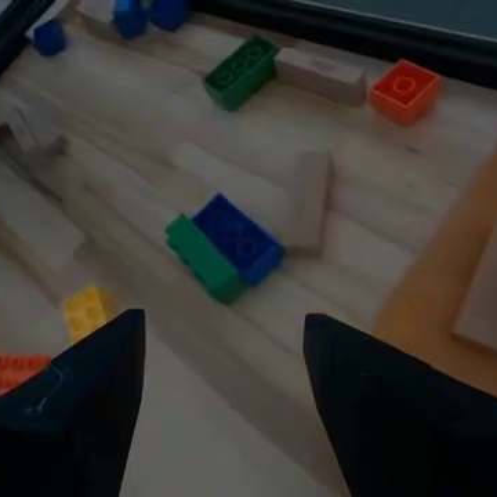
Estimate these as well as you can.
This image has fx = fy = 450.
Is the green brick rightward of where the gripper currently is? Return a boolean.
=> true
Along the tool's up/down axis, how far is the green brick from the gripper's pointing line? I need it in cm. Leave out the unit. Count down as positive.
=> -6.6
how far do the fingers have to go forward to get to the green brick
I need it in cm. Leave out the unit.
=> 30.8
